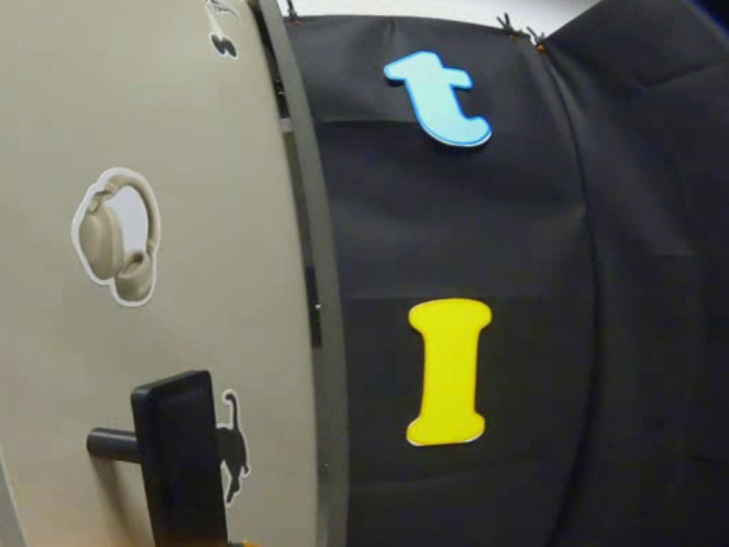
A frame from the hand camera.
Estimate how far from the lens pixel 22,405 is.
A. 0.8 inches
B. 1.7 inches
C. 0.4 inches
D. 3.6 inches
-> D. 3.6 inches
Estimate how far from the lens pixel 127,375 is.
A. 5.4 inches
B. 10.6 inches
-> A. 5.4 inches
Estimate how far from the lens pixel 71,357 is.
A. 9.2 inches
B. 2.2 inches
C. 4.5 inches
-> C. 4.5 inches
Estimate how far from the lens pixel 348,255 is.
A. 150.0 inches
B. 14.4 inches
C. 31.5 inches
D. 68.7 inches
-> C. 31.5 inches
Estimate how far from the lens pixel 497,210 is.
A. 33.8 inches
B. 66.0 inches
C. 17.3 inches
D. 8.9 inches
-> A. 33.8 inches
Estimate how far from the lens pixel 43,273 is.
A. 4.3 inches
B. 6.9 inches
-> A. 4.3 inches
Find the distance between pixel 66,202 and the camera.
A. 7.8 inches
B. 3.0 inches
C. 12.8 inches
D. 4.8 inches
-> D. 4.8 inches
